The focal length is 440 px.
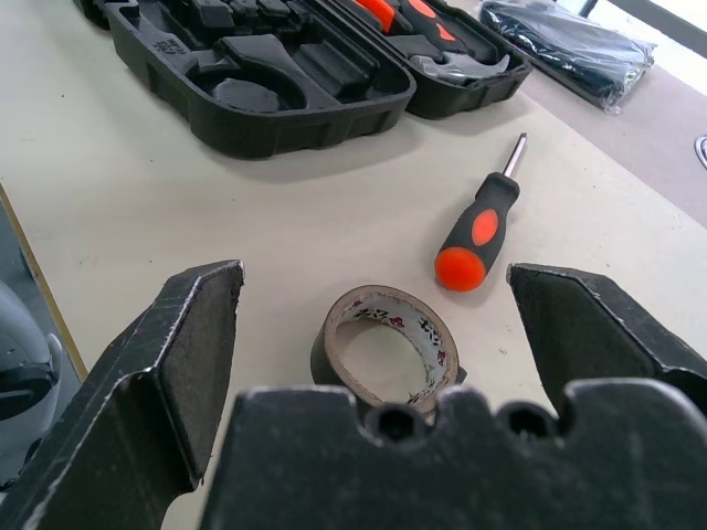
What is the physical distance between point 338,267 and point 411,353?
48 mm

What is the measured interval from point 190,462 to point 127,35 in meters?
0.221

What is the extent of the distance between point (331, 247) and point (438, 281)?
52mm

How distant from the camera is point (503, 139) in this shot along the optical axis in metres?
0.322

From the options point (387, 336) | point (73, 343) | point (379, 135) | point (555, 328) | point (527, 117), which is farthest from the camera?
point (527, 117)

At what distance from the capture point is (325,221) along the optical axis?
0.206 m

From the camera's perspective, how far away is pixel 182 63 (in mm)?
215

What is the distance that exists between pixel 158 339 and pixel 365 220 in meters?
0.161

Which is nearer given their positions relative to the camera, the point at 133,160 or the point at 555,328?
the point at 555,328

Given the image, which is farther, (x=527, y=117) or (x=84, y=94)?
(x=527, y=117)

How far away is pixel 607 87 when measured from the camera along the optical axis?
1.393 ft

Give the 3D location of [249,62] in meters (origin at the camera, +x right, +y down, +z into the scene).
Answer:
(-0.054, -0.108, 0.233)

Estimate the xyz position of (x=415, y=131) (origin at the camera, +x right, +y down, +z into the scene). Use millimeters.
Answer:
(45, -88, 291)

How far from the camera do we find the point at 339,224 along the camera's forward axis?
0.680ft

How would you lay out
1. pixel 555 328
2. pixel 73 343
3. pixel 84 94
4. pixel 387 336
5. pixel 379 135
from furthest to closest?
1. pixel 379 135
2. pixel 84 94
3. pixel 387 336
4. pixel 73 343
5. pixel 555 328

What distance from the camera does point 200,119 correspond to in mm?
201

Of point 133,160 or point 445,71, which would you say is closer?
point 133,160

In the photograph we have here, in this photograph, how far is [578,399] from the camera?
51mm

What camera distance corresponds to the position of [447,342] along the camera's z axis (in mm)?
163

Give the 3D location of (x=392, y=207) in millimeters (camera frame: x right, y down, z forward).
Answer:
(23, -30, 229)

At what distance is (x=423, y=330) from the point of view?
169 mm

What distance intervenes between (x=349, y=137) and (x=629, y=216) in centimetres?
20.8

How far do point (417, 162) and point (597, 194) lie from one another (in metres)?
0.144
